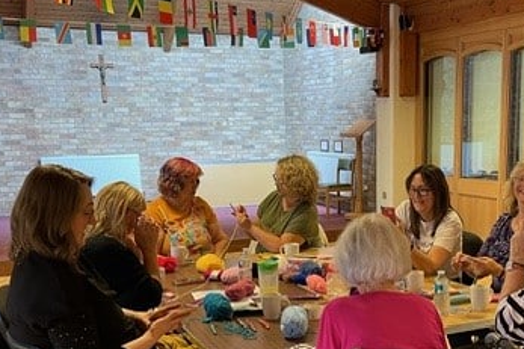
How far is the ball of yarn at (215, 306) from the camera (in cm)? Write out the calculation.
Endpoints: (201, 306), (232, 306)
Real size ≈ 10.3 cm
Size in pixels = 232 - 201 = 31 px
Focal length ≈ 710 px
Distance from the camera = focal length · real size / size in pixels = 710 · 10.3 / 31 = 235.9 cm
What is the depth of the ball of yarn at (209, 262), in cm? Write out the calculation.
Endpoints: (194, 264), (223, 264)
Real size ≈ 12.7 cm
Size in pixels = 223 - 194 = 29 px
Distance from the camera = focal length · real size / size in pixels = 710 · 12.7 / 29 = 310.9 cm
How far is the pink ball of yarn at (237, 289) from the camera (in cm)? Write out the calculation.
Endpoints: (226, 296), (253, 282)
Real size ≈ 11.4 cm
Size in pixels = √((253 - 226)² + (296 - 282)²) = 30 px
Distance from the camera = focal length · real size / size in pixels = 710 · 11.4 / 30 = 269.8 cm
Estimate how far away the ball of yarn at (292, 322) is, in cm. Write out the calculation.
Endpoints: (294, 305), (294, 340)
Real size ≈ 10.8 cm
Size in pixels = 340 - 305 = 35 px
Distance from the camera = focal length · real size / size in pixels = 710 · 10.8 / 35 = 219.1 cm
